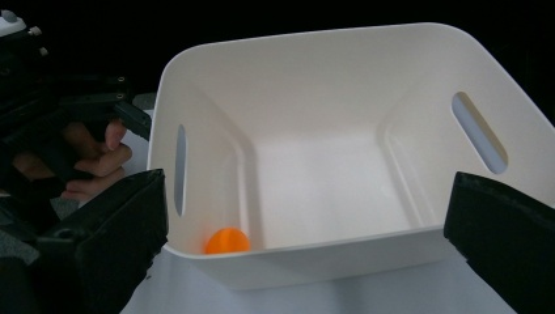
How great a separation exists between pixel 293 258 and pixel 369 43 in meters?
0.211

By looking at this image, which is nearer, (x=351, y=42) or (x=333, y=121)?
(x=351, y=42)

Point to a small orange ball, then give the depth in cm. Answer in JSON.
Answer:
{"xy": [225, 240], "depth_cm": 25.4}

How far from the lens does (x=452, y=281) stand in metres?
0.275

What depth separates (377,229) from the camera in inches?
11.90

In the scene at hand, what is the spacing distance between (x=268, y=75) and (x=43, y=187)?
0.802 ft

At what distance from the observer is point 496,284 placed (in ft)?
0.225

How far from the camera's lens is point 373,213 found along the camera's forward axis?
0.312 meters

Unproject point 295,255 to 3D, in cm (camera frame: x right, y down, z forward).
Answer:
(1.0, 5.5, 15.8)

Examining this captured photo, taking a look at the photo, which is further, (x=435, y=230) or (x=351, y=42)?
(x=351, y=42)

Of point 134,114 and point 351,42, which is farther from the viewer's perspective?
point 351,42

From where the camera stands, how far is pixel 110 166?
26.8 cm

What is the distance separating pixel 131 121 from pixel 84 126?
7.0cm

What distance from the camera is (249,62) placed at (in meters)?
0.261

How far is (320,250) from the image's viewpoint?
155 mm

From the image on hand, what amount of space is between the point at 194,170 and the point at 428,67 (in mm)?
255

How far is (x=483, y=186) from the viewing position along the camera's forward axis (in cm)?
7.0

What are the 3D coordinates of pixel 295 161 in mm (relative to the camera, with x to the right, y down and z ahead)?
(22, 6, 351)
